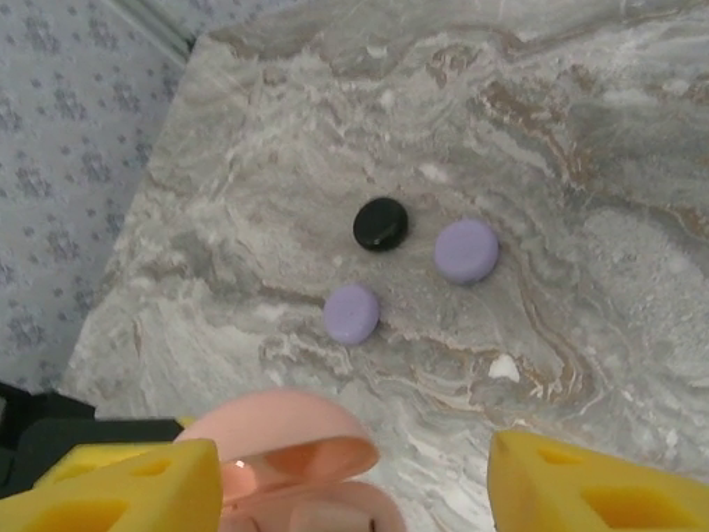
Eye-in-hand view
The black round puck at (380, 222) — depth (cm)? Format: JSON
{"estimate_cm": 45.7}
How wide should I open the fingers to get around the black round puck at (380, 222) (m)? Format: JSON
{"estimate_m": 0.048}
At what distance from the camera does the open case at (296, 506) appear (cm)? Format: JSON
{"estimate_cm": 10.7}
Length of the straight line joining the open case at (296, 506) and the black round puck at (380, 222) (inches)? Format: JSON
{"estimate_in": 14.2}
